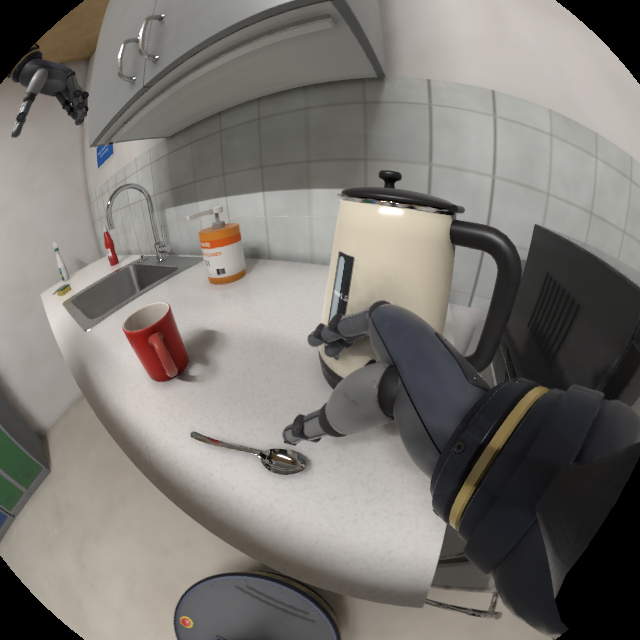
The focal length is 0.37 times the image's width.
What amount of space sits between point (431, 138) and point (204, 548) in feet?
5.213

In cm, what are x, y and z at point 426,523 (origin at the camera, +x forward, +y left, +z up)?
(14.3, -9.5, -18.1)

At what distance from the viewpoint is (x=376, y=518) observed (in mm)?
156

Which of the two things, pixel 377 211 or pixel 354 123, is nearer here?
pixel 377 211

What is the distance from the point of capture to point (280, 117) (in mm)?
466

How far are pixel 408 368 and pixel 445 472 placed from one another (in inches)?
1.70

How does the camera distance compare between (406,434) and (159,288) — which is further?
(159,288)

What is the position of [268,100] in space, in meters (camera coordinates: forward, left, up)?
(0.443, 0.139, 0.593)

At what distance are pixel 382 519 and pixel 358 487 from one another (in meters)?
0.040

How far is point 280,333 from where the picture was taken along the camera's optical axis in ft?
1.296

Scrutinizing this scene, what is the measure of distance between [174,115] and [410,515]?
949 millimetres

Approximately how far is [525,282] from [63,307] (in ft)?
4.732

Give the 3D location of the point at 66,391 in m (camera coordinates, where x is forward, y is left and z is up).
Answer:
(1.078, 2.040, -0.576)

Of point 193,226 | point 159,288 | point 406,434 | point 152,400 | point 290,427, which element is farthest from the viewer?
point 193,226

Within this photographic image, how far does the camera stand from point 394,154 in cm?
43.4

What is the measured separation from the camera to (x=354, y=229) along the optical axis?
7.61 inches

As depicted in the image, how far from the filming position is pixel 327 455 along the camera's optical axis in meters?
0.216

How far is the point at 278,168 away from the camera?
21.74 inches

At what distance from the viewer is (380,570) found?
0.113 metres

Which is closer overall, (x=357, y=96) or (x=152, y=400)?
(x=152, y=400)

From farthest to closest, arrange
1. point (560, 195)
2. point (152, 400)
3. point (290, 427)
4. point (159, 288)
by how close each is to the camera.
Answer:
1. point (159, 288)
2. point (560, 195)
3. point (152, 400)
4. point (290, 427)

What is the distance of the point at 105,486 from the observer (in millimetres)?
715

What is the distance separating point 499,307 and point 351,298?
0.447 ft
